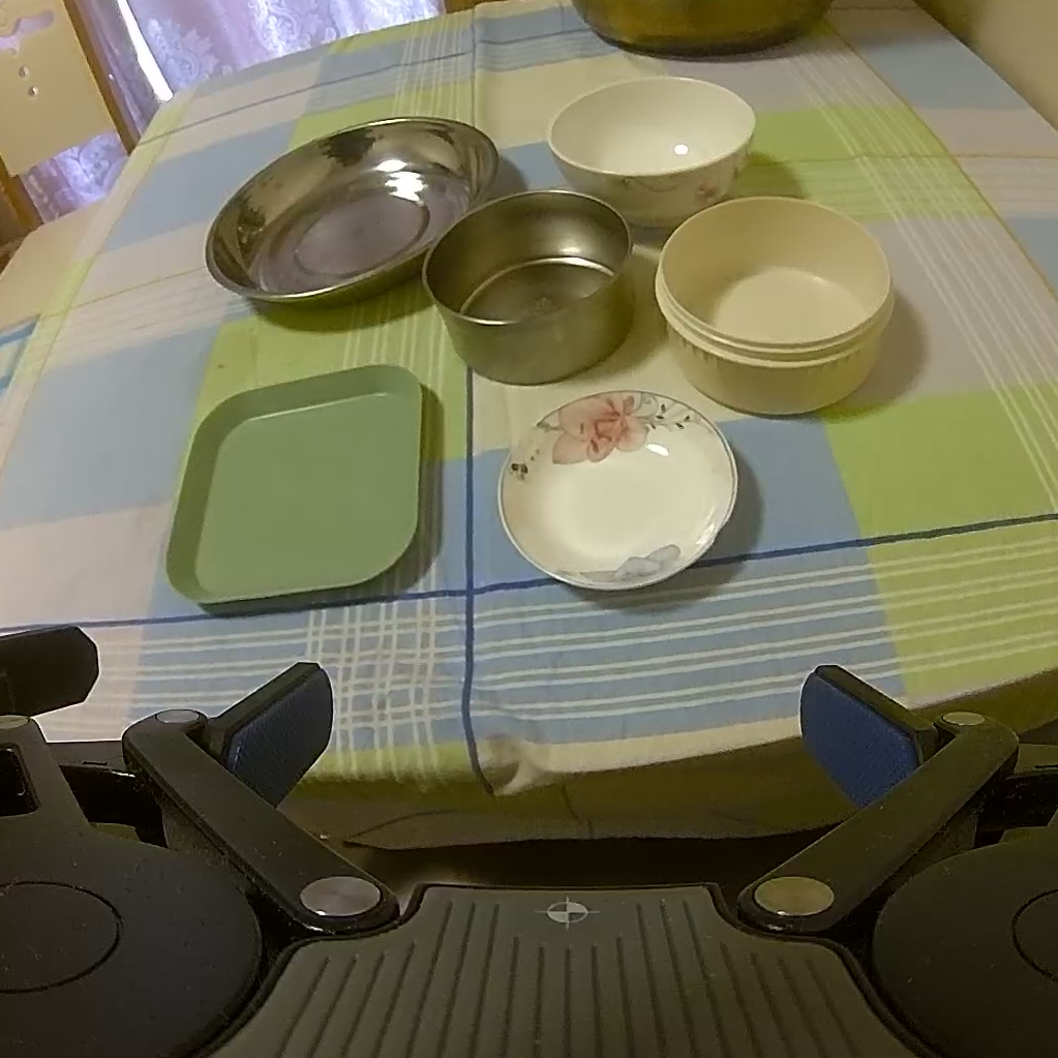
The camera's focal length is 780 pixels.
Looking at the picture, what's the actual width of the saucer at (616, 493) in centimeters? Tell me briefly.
10.4 cm
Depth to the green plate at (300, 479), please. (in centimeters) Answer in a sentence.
The green plate at (300, 479) sits about 39.6 cm away.
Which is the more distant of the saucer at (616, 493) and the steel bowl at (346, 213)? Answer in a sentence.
That would be the steel bowl.
